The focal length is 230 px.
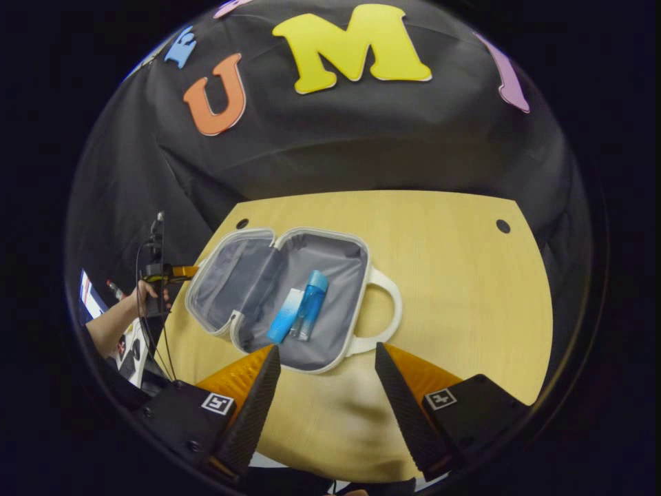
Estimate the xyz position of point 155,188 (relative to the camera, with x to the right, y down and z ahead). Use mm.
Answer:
(-627, -268, 611)

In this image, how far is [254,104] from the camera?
528 mm

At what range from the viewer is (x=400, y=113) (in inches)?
20.20

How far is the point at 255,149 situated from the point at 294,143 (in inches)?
5.15

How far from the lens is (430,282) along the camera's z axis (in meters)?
0.451

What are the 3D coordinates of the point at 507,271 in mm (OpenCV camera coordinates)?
(410, 49, 403)

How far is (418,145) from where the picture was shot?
591mm

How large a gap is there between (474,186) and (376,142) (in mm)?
369

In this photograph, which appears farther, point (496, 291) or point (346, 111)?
point (346, 111)

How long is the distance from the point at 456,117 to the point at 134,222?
118.2cm

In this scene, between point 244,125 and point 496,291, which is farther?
point 244,125

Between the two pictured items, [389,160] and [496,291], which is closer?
[496,291]

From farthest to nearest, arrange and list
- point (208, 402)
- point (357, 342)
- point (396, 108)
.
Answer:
point (396, 108), point (357, 342), point (208, 402)

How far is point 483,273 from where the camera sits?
1.390 feet

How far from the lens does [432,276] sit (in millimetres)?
459

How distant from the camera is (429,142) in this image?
569mm

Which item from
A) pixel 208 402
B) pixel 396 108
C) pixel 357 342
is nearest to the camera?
pixel 208 402

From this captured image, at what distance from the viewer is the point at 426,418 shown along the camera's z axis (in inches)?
2.21

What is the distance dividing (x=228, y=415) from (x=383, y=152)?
750 mm

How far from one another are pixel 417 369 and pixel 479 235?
0.532 metres

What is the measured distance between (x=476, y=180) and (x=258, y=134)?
731 millimetres

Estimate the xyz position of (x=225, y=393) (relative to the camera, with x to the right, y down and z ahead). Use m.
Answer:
(-0.048, 0.074, 0.074)

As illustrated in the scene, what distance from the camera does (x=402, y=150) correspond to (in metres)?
0.621
